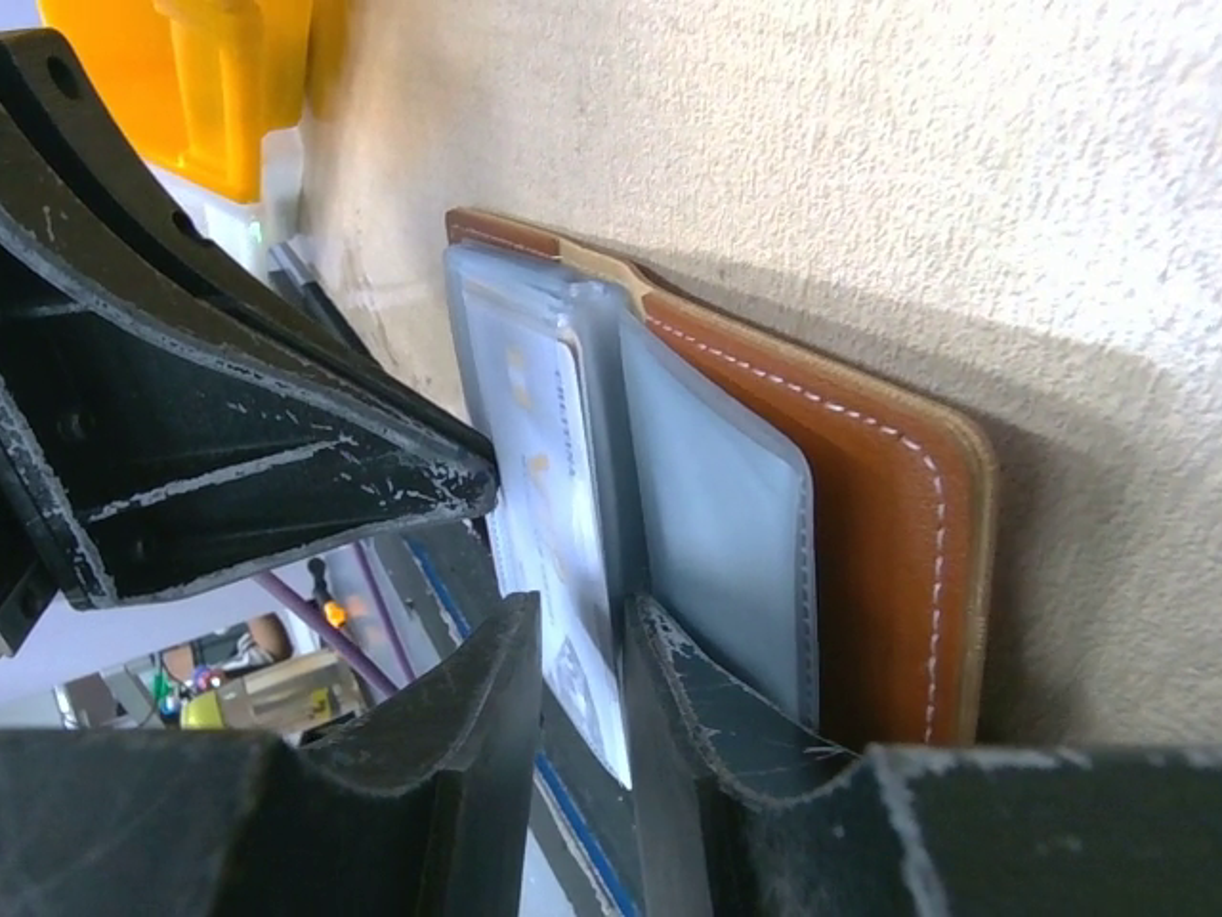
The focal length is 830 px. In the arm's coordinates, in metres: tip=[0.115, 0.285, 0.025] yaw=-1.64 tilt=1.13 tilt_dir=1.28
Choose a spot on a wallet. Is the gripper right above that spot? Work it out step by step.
Wallet: at (896, 449)
Spot straight below the gripper: (590, 612)
Gap right in the image ~ 0.048 m
Gap up in the image ~ 0.061 m
Image right, in the arm's axes = (cos(yaw), sin(yaw)) = (cos(-1.64), sin(-1.64)) = (-0.069, -0.998)
Image up, in the arm's axes = (-sin(yaw), cos(yaw)) = (0.998, -0.069)
Move = gap right * image right + gap up * image up = 0.048 * (-0.069, -0.998) + 0.061 * (0.998, -0.069) = (0.058, -0.052) m
Goal = tip + move = (0.115, 0.285) + (0.058, -0.052) = (0.173, 0.233) m
Distance to move = sqrt(0.058**2 + (-0.052)**2) = 0.078 m
Lined up (within 0.02 m)? 0.078 >= 0.02, so no
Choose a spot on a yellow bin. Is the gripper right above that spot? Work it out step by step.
Yellow bin: at (193, 62)
Spot straight below the gripper: (590, 612)
Gap right in the image ~ -0.202 m
Gap up in the image ~ 0.065 m
Image right, in the arm's axes = (cos(yaw), sin(yaw)) = (cos(-1.64), sin(-1.64)) = (-0.069, -0.998)
Image up, in the arm's axes = (-sin(yaw), cos(yaw)) = (0.998, -0.069)
Move = gap right * image right + gap up * image up = -0.202 * (-0.069, -0.998) + 0.065 * (0.998, -0.069) = (0.079, 0.197) m
Goal = tip + move = (0.115, 0.285) + (0.079, 0.197) = (0.194, 0.482) m
Distance to move = sqrt(0.079**2 + 0.197**2) = 0.212 m
Lined up (within 0.02 m)? 0.212 >= 0.02, so no
